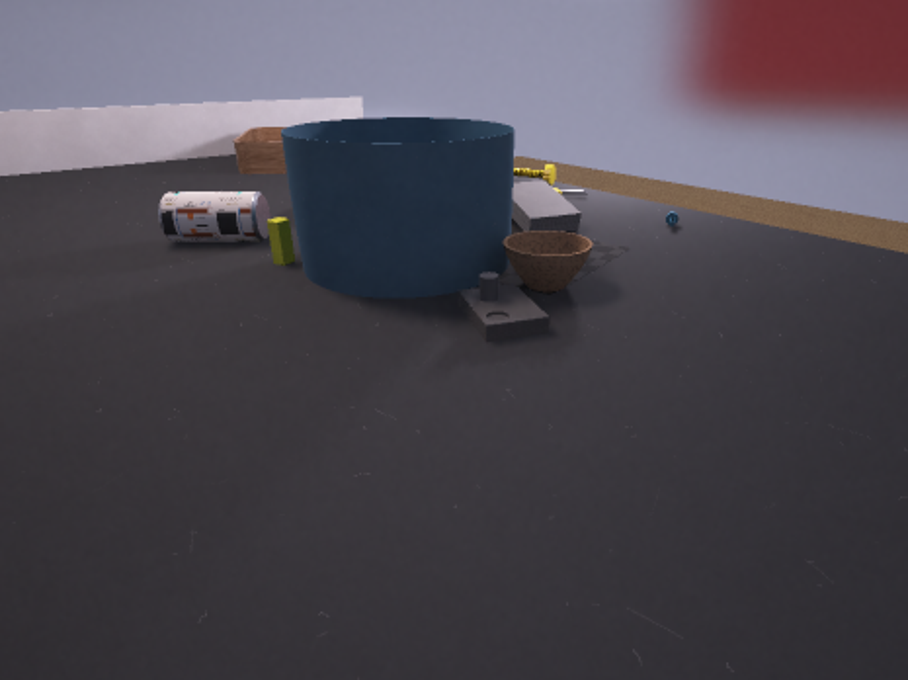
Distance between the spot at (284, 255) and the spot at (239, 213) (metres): 0.11
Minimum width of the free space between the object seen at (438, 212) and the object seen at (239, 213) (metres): 0.09
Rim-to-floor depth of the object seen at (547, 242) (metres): 0.04
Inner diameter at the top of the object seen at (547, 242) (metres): 0.09
